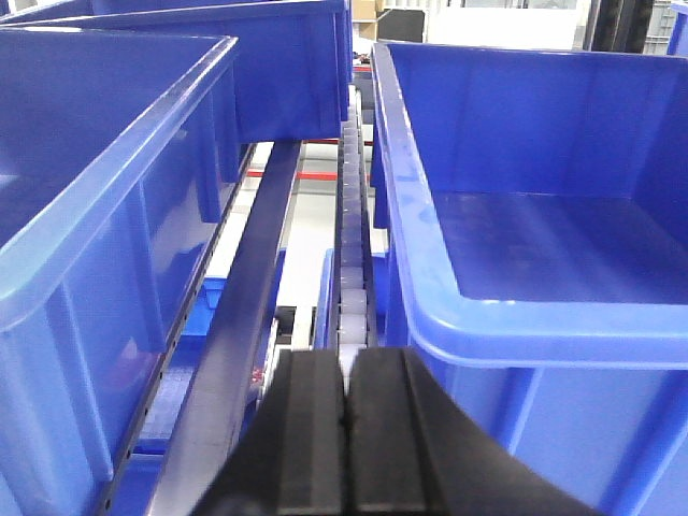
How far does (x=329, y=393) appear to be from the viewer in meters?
0.092

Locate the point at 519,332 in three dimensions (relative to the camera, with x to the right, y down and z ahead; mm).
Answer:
(53, 28, 161)

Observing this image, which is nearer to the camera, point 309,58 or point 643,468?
point 643,468

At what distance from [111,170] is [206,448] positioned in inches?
6.57

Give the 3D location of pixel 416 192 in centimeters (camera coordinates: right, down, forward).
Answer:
(3.4, -2.2, 24.6)

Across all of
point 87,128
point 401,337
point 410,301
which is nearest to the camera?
point 410,301

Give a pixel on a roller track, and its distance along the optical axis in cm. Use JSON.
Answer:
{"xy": [354, 291], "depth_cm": 42.8}

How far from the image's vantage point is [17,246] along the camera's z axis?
197 mm

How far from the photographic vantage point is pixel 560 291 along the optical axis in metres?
0.477

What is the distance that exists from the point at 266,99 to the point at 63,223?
0.482 meters

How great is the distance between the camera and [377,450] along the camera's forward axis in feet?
0.258

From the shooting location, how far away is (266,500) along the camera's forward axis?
0.068 m

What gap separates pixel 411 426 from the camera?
0.084 meters

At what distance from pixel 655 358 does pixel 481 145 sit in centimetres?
47.2

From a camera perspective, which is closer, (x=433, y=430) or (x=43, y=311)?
(x=433, y=430)

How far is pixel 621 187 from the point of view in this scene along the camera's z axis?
0.617m

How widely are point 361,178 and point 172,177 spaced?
267mm

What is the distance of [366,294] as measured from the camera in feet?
1.408
